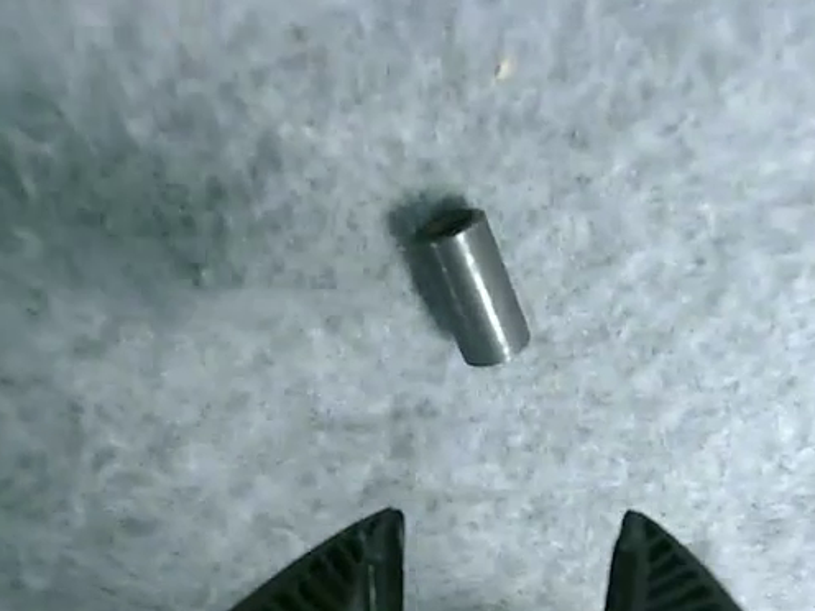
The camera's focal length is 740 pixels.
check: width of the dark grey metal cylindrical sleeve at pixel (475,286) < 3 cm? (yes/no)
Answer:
yes
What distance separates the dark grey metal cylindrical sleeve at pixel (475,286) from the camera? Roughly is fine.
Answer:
0.17 m.
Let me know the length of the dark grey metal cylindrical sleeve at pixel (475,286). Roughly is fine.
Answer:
0.04 m.
